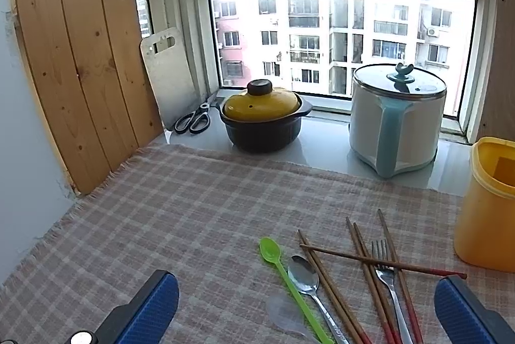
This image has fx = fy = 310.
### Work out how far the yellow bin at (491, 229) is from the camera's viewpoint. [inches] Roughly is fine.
Maybe 12 inches.

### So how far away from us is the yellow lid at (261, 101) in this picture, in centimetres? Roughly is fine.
It's 55 centimetres away.

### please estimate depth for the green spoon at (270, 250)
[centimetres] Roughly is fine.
That's 40 centimetres.

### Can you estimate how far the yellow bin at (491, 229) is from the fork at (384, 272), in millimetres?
143 millimetres or so.

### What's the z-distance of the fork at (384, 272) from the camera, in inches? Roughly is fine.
The fork at (384, 272) sits about 15 inches away.

